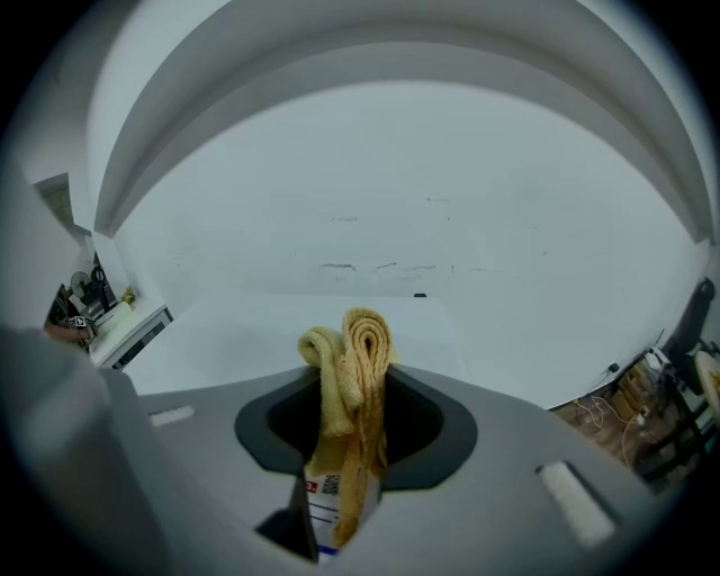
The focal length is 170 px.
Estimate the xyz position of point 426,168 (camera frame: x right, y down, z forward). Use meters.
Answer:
(0.114, -0.196, 0.244)

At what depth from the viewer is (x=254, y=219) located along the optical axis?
34.5cm

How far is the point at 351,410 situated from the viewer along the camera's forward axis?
0.08 metres

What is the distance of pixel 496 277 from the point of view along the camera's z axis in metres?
0.30

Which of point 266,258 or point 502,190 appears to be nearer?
point 502,190

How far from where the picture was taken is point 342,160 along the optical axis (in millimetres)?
263

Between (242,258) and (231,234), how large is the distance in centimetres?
7.0

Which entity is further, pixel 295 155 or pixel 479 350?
pixel 479 350

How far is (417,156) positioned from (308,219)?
23.5cm

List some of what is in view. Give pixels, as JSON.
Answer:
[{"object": "folded yellow cloth", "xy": [350, 359]}]

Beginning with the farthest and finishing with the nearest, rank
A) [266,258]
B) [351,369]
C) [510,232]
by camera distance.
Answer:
[266,258]
[510,232]
[351,369]

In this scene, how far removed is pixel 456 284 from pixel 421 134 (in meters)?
0.29

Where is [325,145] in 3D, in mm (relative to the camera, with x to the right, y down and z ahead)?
(-62, -250, 254)

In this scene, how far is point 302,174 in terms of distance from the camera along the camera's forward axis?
0.937 feet

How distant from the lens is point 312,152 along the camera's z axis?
26.3 centimetres

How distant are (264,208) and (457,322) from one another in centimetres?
51.7

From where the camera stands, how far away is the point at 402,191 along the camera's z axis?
10.68 inches

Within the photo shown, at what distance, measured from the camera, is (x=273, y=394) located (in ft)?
0.20
